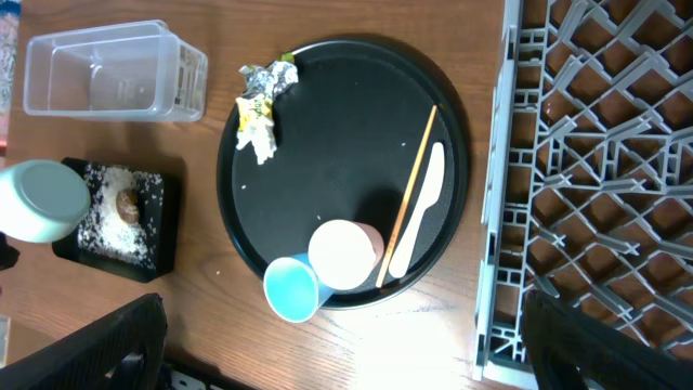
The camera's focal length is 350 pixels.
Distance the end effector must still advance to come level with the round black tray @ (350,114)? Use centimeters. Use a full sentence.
Along the tool axis, the round black tray @ (350,114) sits beyond the tool tip by 40.7 centimeters.
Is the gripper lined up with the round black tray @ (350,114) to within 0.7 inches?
No.
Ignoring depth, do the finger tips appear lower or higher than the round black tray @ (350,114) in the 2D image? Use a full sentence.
In the 2D image, the finger tips appear lower than the round black tray @ (350,114).
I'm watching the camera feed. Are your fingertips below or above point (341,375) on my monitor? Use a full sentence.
The fingertips appear above point (341,375) in the 2D image.
